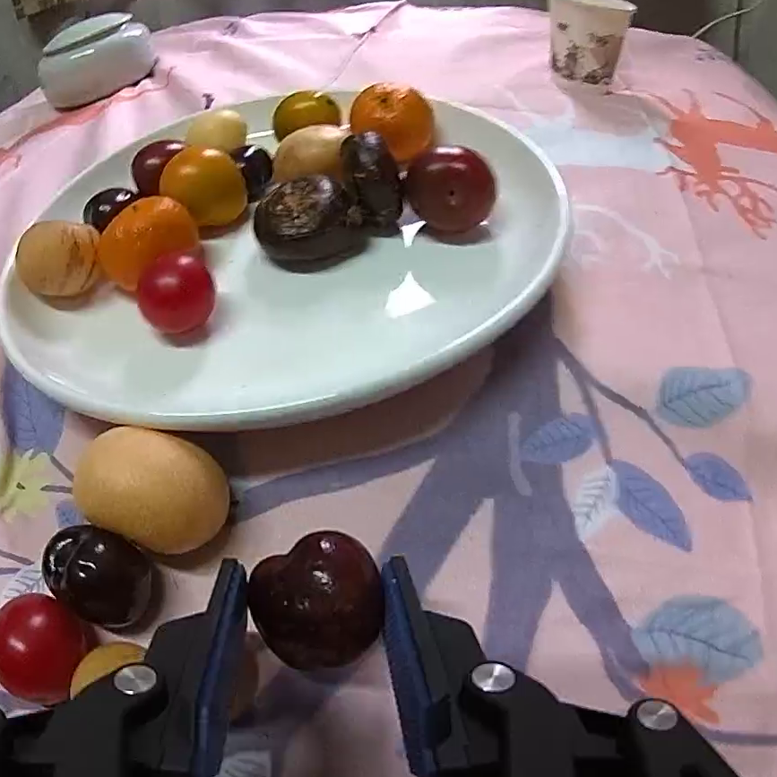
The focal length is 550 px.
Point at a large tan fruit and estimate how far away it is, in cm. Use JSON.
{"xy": [151, 487], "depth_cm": 13.9}
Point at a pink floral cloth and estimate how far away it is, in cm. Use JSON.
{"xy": [724, 483], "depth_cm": 14.3}
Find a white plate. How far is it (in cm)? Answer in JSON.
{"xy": [290, 345], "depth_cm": 20.2}
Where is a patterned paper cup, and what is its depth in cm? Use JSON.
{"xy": [590, 26], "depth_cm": 28.8}
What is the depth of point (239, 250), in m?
0.244
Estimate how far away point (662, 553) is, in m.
0.136
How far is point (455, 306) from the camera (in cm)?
20.0
